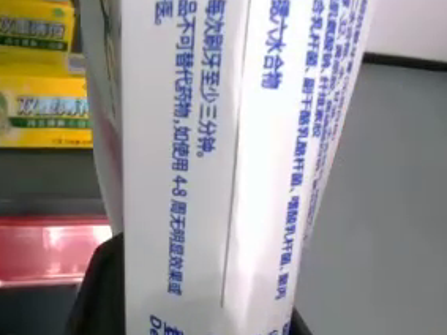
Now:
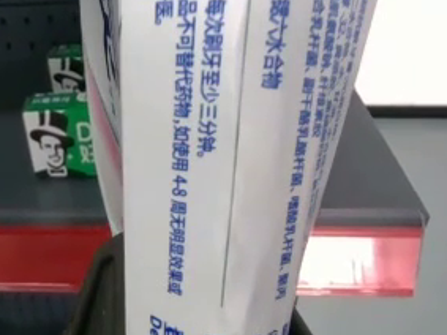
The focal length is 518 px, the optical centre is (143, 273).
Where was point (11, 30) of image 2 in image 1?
out of view
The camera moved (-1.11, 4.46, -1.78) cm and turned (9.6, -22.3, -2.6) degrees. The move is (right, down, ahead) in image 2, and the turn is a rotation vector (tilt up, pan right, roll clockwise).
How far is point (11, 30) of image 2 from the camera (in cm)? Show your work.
In image 1: out of view, so can't triangulate
Depth ≈ 53.0 cm
